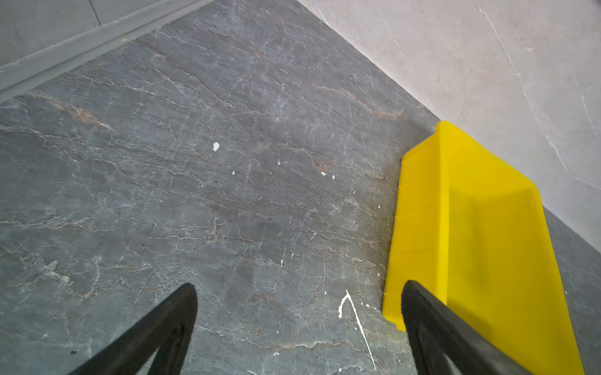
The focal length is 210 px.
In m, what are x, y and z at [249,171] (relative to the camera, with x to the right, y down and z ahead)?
(-0.057, -0.007, 0.235)

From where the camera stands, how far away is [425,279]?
0.193 metres

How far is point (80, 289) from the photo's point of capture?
15.3cm

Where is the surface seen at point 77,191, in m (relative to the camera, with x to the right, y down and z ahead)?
(-0.184, 0.010, 0.174)

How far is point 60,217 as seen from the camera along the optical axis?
0.538 ft

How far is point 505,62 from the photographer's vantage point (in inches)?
13.87

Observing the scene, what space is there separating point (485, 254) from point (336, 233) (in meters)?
0.251

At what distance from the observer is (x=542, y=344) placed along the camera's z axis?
244mm

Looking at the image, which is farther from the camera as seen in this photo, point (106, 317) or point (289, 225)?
point (289, 225)

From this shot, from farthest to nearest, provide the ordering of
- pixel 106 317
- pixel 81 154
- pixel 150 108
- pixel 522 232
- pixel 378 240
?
1. pixel 522 232
2. pixel 378 240
3. pixel 150 108
4. pixel 81 154
5. pixel 106 317

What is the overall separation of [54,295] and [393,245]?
0.999ft

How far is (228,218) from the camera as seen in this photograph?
0.208m

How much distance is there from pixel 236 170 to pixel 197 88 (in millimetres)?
108

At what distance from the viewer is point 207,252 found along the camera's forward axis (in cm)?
19.1

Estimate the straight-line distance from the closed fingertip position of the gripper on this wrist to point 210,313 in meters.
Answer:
0.122

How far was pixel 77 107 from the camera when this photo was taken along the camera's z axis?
0.647 ft

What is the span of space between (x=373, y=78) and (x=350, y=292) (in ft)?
1.128

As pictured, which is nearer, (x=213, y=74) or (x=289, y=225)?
(x=289, y=225)

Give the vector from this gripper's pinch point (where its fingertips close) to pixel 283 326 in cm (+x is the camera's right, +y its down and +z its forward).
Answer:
(-1.5, 7.5, 9.6)

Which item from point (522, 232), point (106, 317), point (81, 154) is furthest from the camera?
point (522, 232)

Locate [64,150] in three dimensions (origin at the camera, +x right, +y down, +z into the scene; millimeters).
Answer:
(-203, -22, 181)

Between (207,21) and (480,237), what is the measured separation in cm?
50.6

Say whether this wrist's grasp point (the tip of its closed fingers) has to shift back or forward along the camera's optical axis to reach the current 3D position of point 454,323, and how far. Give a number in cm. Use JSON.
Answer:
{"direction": "back", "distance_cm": 2.7}

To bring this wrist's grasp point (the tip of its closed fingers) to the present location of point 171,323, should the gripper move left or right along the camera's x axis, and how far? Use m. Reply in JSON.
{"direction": "left", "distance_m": 0.048}

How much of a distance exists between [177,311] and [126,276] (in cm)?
12.3

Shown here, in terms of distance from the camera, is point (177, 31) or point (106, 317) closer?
point (106, 317)

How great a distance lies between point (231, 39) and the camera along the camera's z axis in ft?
0.985
